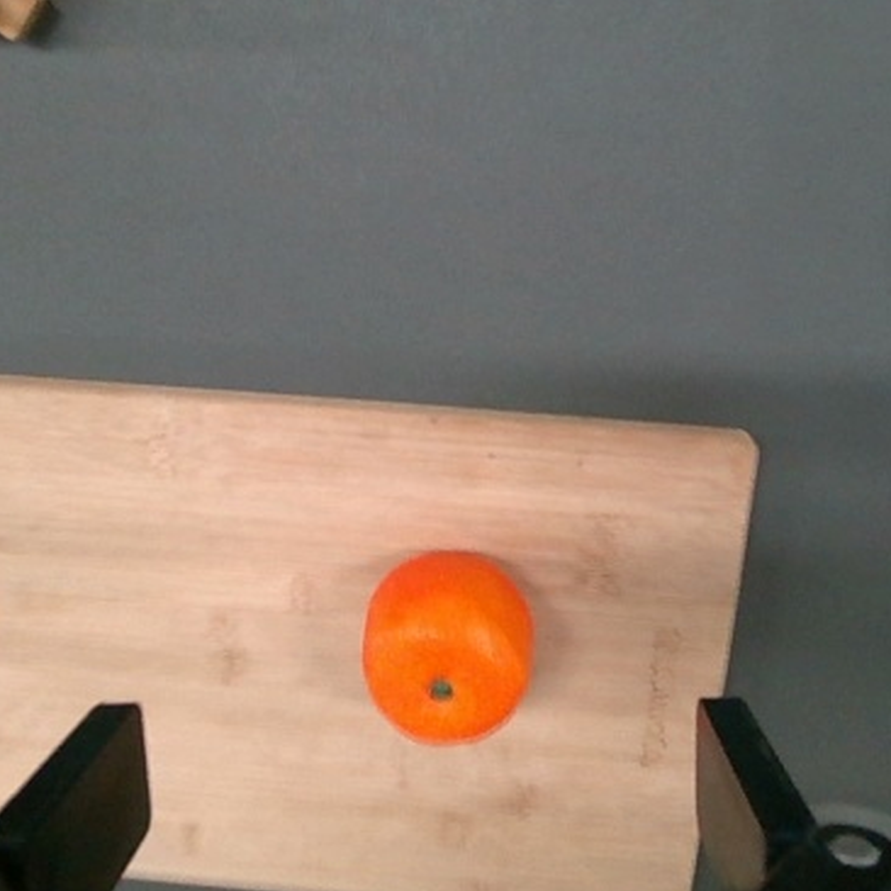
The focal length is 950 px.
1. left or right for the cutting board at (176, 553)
Left.
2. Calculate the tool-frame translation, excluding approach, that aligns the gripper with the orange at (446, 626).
Left by 0.1 inches; down by 1.3 inches.
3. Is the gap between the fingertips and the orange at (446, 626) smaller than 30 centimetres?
Yes.
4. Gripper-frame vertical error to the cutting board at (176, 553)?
Down by 0.9 inches.
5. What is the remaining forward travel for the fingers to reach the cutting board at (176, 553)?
About 9.2 inches.
